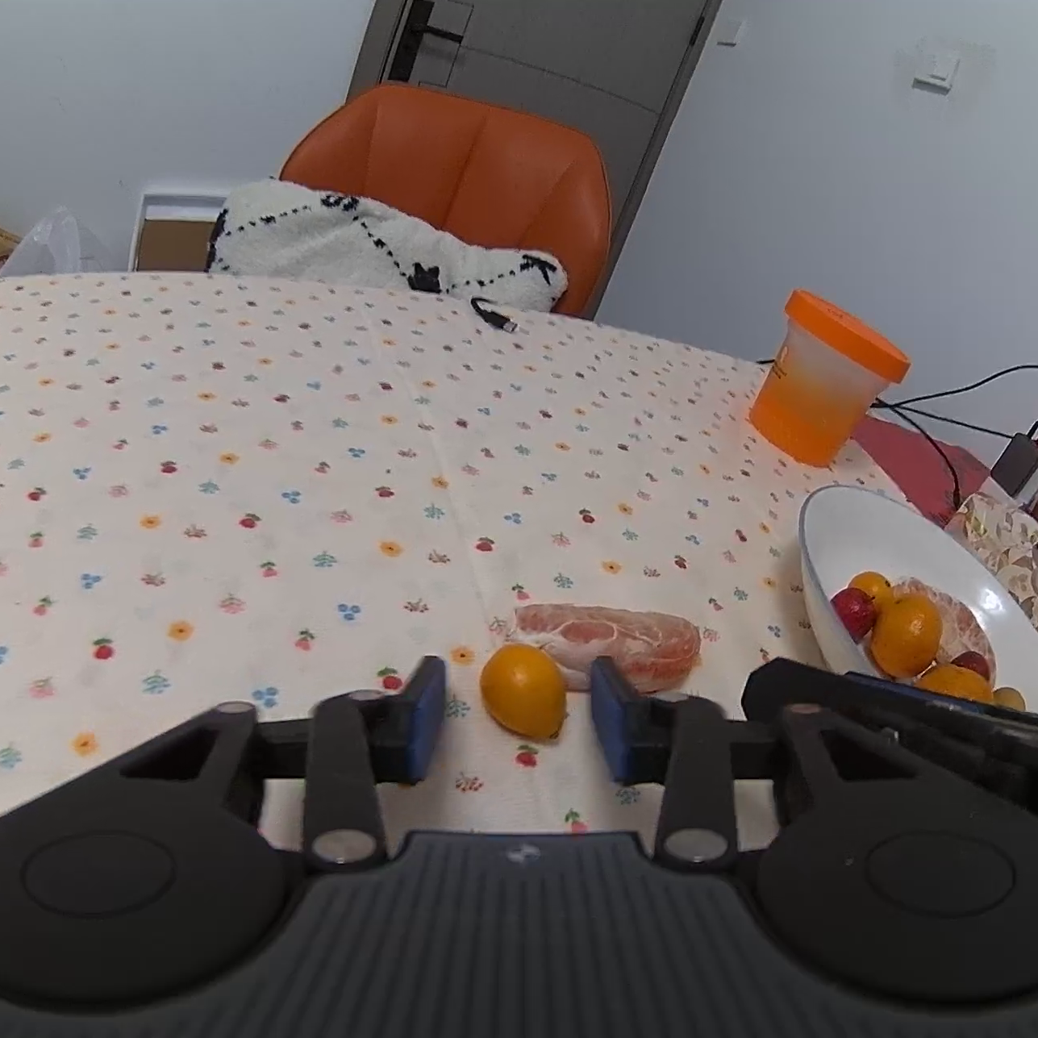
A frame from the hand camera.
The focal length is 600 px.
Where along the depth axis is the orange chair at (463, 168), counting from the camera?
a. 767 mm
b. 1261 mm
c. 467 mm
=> a. 767 mm
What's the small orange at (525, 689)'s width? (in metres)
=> 0.026 m
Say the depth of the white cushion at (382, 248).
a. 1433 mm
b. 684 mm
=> b. 684 mm
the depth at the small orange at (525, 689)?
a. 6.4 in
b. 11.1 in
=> a. 6.4 in
